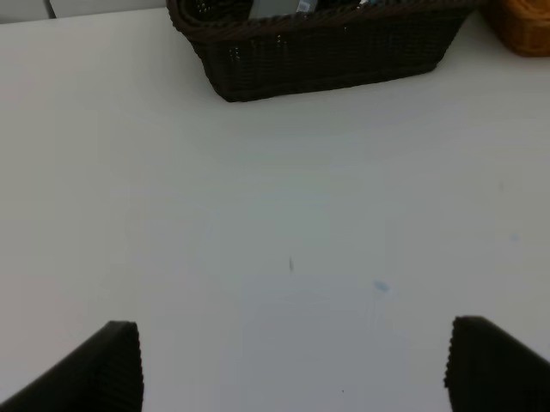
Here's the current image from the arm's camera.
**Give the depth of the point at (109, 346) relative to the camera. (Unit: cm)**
Close to 11.0 cm.

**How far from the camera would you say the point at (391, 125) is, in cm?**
Depth: 54.9 cm.

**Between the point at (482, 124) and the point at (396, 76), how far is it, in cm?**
Approximately 10.4 cm.

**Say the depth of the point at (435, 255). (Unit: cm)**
The point at (435, 255) sits about 44.6 cm away.

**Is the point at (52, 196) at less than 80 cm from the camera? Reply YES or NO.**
YES

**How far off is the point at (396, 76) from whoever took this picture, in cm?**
The depth is 57.6 cm.

